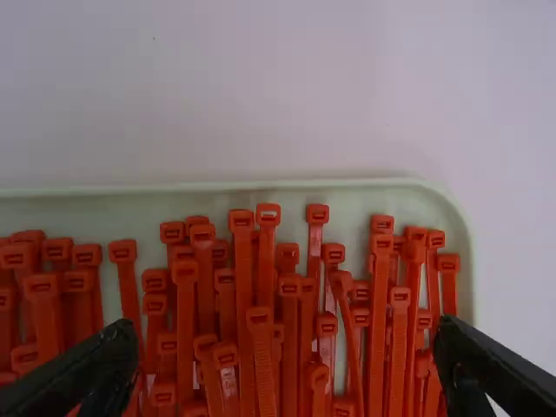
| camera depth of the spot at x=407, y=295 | 14.6 cm |
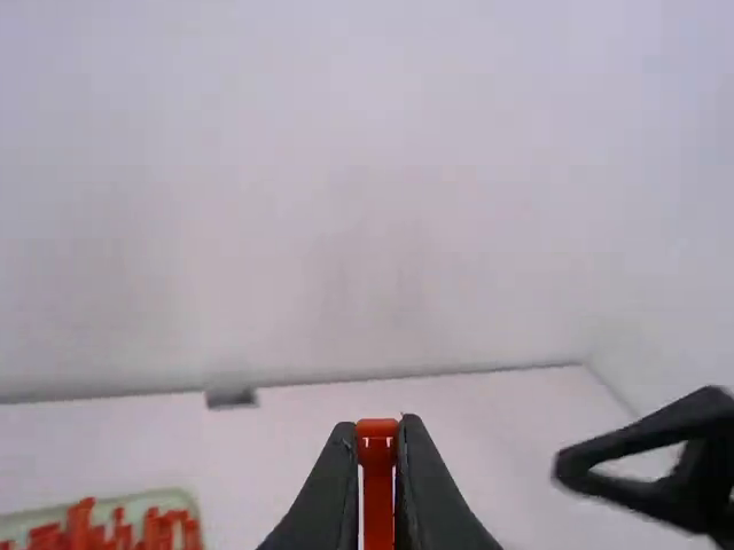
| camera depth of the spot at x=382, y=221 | 54.7 cm |
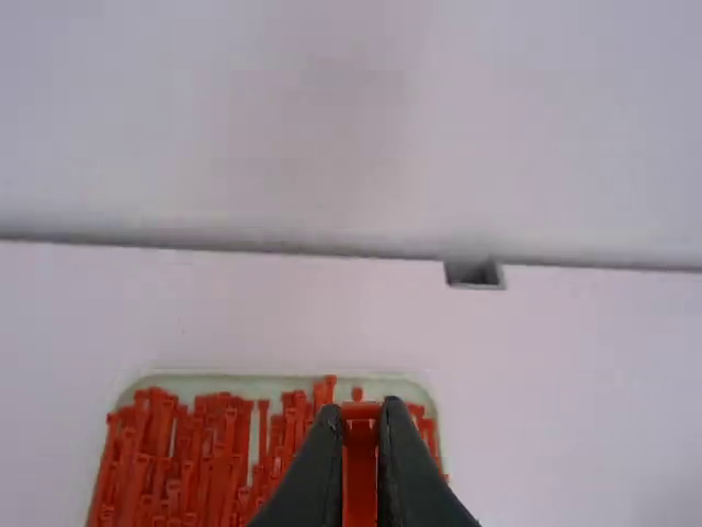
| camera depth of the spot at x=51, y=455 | 31.9 cm |
